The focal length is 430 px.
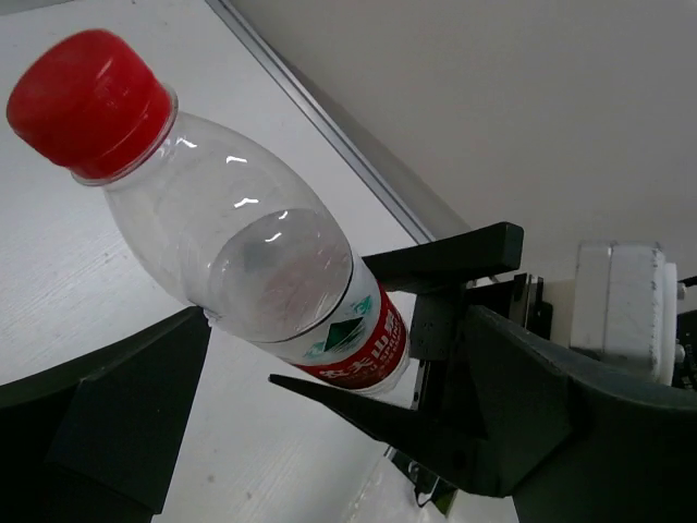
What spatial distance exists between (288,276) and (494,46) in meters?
0.578

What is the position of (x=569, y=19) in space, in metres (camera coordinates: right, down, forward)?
(0.275, -0.315, 0.533)

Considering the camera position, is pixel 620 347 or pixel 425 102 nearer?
pixel 620 347

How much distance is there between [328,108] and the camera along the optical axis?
0.756 meters

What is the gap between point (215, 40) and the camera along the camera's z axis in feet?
2.105

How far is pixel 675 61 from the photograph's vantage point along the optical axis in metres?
0.512

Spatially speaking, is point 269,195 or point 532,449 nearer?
point 532,449

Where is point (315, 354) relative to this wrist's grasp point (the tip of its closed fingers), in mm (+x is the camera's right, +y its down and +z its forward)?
(-10, 21, 31)

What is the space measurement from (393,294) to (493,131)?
0.967ft

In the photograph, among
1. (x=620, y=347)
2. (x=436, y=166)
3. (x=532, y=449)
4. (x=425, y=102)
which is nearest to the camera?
(x=532, y=449)

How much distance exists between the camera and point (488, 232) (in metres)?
0.188

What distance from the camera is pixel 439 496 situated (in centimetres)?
57.9

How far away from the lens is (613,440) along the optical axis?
0.065m

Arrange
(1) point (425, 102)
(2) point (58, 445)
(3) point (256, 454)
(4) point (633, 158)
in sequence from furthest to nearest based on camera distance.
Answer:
(1) point (425, 102) → (4) point (633, 158) → (3) point (256, 454) → (2) point (58, 445)

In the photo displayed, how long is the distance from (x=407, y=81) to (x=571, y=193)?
30.7cm

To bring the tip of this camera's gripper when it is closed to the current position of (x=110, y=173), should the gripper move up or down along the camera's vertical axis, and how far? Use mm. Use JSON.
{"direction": "up", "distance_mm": 40}

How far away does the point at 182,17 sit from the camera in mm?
622

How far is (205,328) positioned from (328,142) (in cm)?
60.0

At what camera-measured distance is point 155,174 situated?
0.373ft

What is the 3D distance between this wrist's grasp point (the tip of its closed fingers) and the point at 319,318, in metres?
0.018

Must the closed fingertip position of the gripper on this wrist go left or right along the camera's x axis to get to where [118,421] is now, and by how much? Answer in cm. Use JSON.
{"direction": "left", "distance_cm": 4.6}

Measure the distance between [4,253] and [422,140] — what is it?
582 mm

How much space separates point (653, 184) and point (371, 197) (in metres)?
0.409

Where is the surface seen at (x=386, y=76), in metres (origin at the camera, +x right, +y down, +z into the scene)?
(0.055, -0.305, 0.679)

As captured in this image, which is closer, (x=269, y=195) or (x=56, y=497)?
(x=56, y=497)

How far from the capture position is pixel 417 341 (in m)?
0.252

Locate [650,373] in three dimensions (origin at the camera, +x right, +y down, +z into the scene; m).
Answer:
(0.083, 0.029, 0.118)
